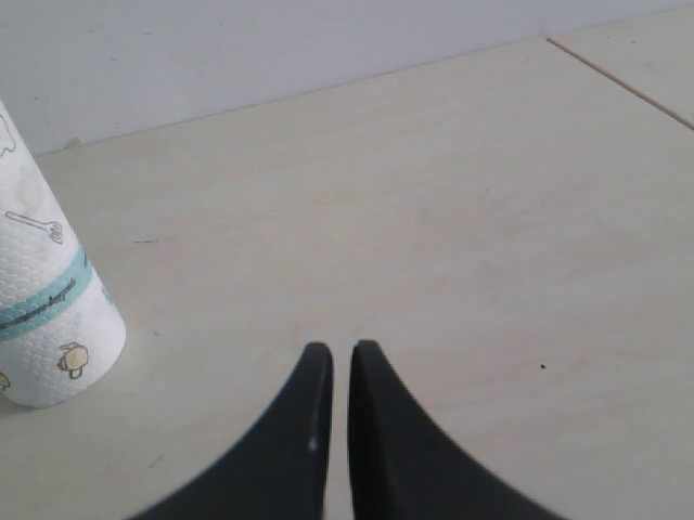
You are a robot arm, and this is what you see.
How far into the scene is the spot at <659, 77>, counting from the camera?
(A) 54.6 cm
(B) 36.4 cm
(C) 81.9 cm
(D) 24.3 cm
(A)
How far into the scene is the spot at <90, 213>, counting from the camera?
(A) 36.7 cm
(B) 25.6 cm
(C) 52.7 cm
(C)
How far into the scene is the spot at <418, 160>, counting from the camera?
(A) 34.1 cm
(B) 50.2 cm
(B)
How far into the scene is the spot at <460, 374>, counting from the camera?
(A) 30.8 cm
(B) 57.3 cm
(A)
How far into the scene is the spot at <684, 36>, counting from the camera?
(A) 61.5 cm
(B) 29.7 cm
(A)
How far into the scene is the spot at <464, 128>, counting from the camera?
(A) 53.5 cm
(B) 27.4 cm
(A)
